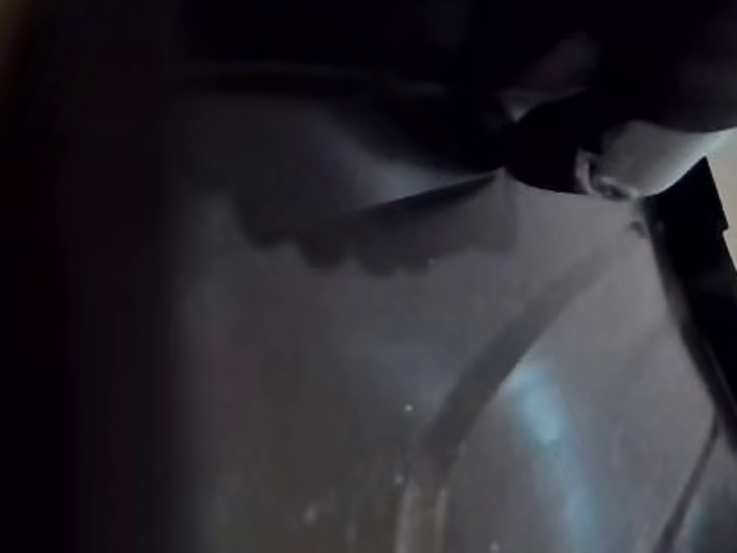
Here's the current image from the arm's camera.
1. hey which is further back, the point at (352, 489) or the point at (625, 544)
It's the point at (625, 544).
2. Is it the case that the point at (314, 412) lies farther from the camera than the point at (539, 368)?
No
3. please estimate depth for the point at (586, 154)
Measure in cm.
The depth is 8.5 cm.
